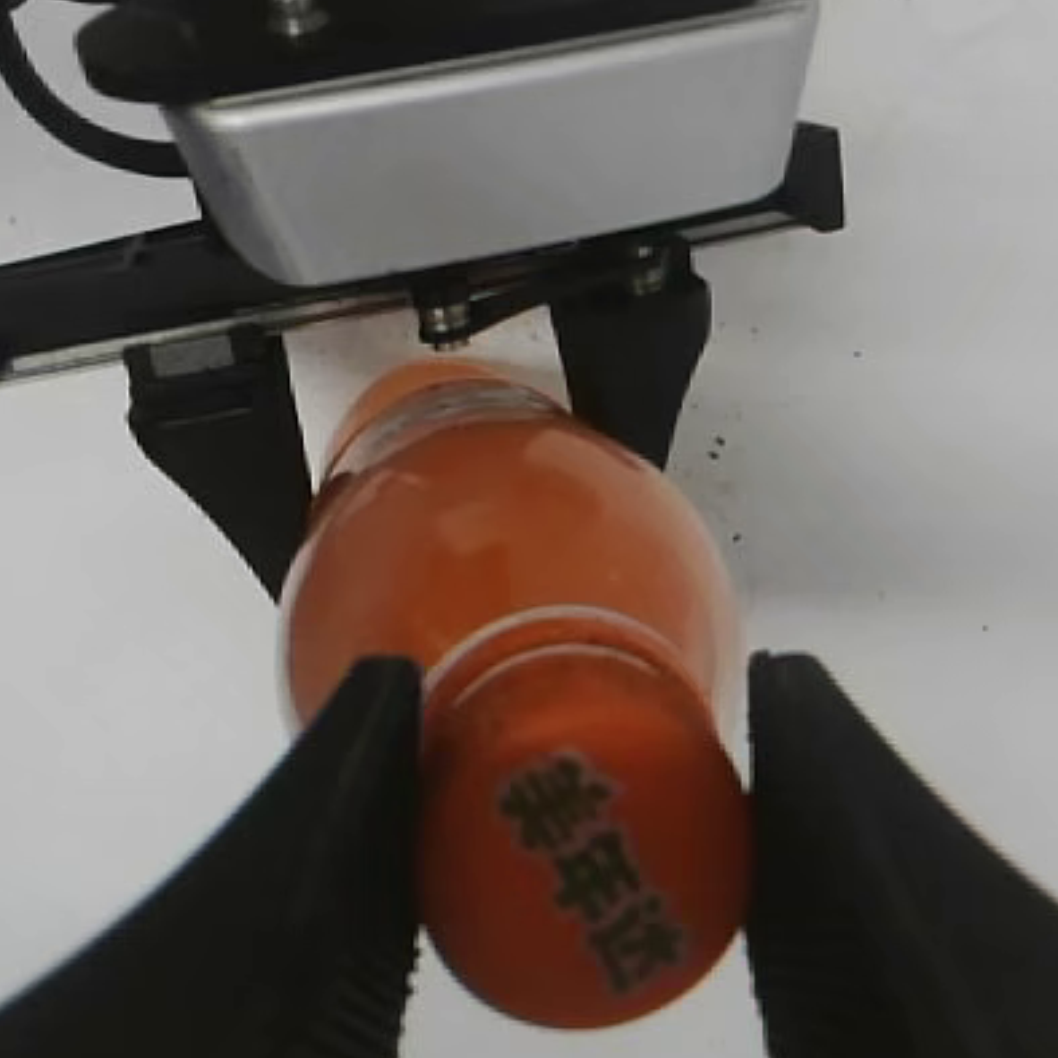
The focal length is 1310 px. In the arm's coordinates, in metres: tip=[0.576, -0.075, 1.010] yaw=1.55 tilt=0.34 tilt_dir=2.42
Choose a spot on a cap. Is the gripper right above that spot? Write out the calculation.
Cap: at (581, 874)
Where the gripper would land: (589, 763)
Error right in the image ≈ -0.004 m
Error up in the image ≈ -0.005 m
Image right, in the arm's axes = (cos(yaw), sin(yaw)) = (cos(1.55), sin(1.55)) = (0.021, 1.000)
Image up, in the arm's axes = (-sin(yaw), cos(yaw)) = (-1.000, 0.021)
Move = error right · image right + error up · image up = -0.004 · (0.021, 1.000) + (-0.005) · (-1.000, 0.021) = (0.005, -0.004) m
Target = tip + move = (0.576, -0.075) + (0.005, -0.004) = (0.581, -0.079) m
Distance to move = √(0.005² + (-0.004)²) = 0.006 m
Lined up (within 0.02 m)? 0.006 < 0.02, so yes
